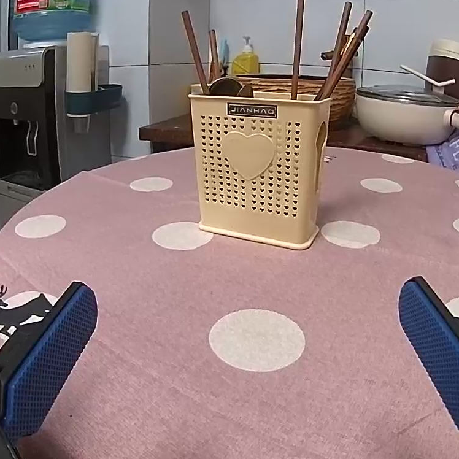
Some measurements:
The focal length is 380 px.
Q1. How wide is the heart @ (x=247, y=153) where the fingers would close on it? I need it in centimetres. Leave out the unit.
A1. 5.2

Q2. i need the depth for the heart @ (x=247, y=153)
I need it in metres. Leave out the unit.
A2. 0.380

